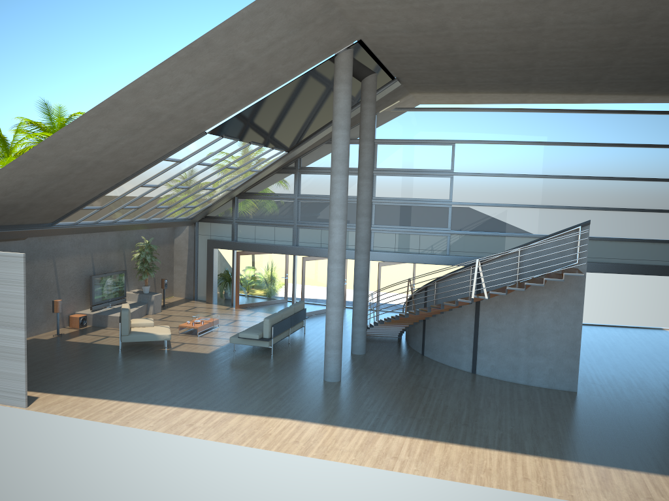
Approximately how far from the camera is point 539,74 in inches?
564

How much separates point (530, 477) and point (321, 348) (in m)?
7.42

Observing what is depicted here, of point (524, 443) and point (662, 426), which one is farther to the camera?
point (662, 426)

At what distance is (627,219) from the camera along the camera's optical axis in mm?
17061

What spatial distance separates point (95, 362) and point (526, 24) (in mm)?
11388

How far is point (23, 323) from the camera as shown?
10.1 m

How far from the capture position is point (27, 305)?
14985 millimetres

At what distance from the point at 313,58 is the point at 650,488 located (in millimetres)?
9272

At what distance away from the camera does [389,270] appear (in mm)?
18283

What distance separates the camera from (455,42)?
38.4 feet

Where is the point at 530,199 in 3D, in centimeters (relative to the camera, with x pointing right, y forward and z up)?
(583, 1727, 153)

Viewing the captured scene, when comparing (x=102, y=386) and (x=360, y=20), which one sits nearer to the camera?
(x=360, y=20)

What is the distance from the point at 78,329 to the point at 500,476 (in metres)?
12.3

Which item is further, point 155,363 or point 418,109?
point 418,109

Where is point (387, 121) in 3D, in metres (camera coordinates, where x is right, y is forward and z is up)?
(1.65, 17.91, 3.99)

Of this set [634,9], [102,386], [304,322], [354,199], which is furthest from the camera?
[354,199]

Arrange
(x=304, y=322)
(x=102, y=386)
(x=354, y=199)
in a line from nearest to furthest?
(x=102, y=386)
(x=304, y=322)
(x=354, y=199)

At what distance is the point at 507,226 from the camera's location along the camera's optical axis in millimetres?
17445

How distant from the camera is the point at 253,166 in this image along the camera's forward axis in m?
17.2

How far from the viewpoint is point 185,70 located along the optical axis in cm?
951

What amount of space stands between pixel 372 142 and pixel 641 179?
843 cm

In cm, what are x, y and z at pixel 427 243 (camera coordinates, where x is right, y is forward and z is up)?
(288, 1791, 21)

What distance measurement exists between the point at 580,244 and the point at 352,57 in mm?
6074
